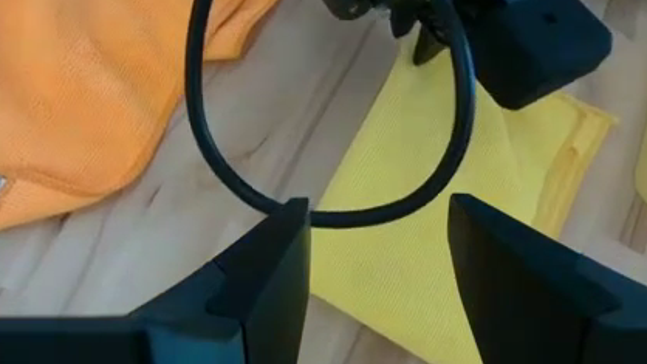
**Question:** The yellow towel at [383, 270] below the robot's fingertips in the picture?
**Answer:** yes

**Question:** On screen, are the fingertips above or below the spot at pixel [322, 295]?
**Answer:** above

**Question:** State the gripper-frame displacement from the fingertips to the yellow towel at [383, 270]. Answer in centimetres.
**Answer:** right by 2.0 cm, down by 12.7 cm, forward by 16.0 cm

